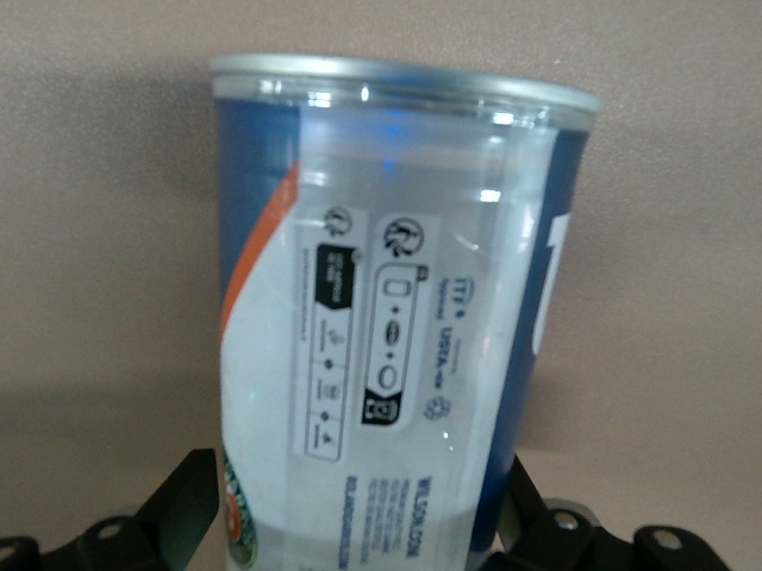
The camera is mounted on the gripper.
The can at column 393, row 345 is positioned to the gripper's right.
